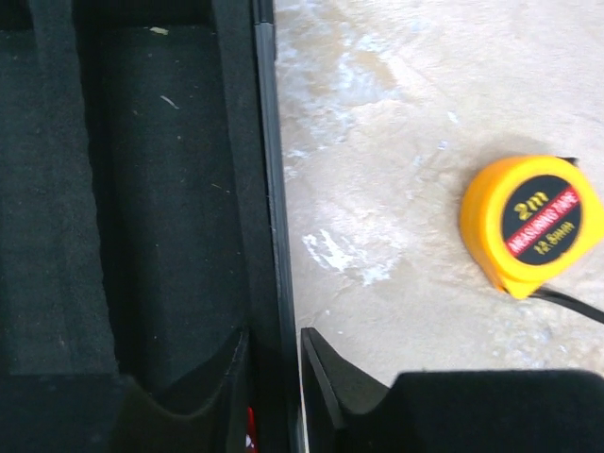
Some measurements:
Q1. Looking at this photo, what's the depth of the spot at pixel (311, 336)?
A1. 12.4 cm

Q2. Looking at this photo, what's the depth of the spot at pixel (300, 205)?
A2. 18.5 cm

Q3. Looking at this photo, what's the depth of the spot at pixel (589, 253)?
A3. 21.4 cm

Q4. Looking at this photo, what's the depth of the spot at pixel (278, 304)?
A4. 13.3 cm

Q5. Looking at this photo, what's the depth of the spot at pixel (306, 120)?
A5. 18.0 cm

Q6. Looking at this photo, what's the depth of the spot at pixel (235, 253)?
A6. 16.9 cm

